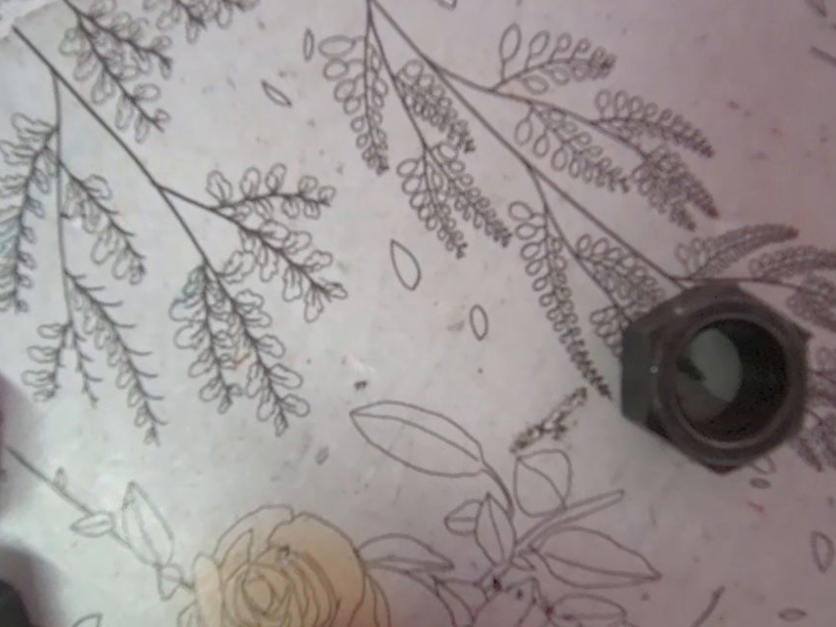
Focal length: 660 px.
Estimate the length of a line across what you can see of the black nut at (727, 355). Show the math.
True size ≈ 2.0 cm
Edge pixels: (671, 444), (761, 302)
Apparent size = √((761 − 671)² + (444 − 302)²) = 168 px
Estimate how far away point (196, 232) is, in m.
0.096
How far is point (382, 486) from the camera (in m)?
0.097
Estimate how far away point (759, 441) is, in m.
0.084
